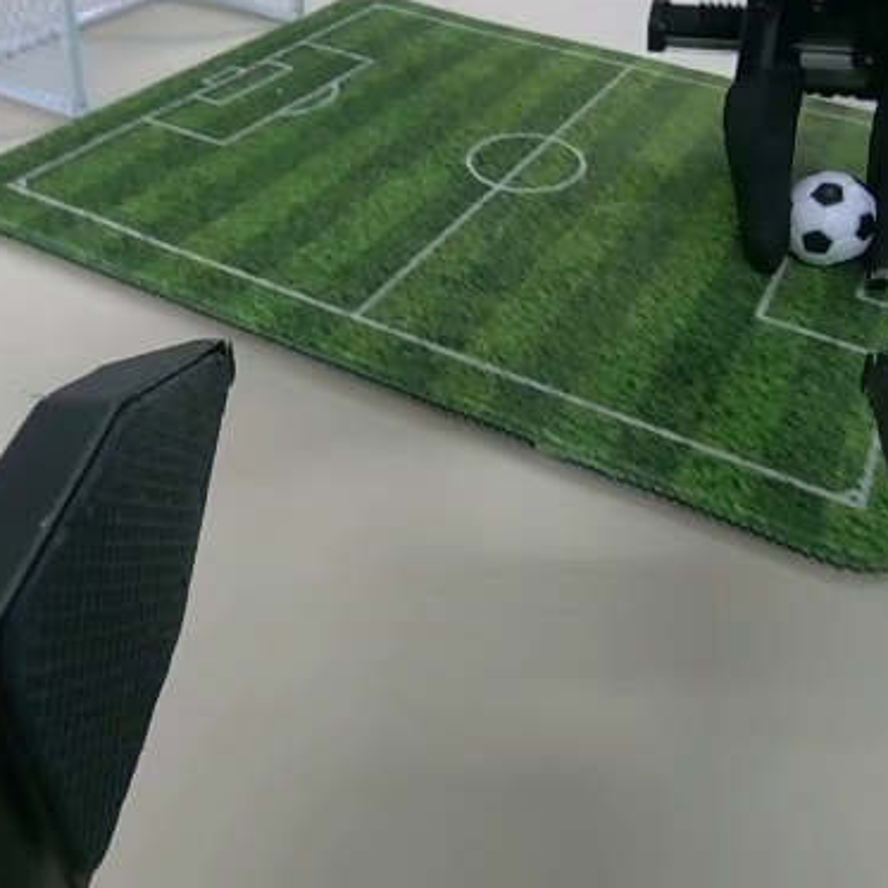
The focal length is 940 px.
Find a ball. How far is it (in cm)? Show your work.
Pixel: (829, 203)
Opposite edges: (833, 172), (833, 263)
Apparent size = 263 - 172 = 91 px
True size ≈ 2.2 cm
Depth = focal length · true size / apparent size = 940 · 2.2 / 91 = 22.7 cm
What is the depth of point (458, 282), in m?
0.21
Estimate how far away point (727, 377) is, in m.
0.19
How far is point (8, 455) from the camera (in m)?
0.07
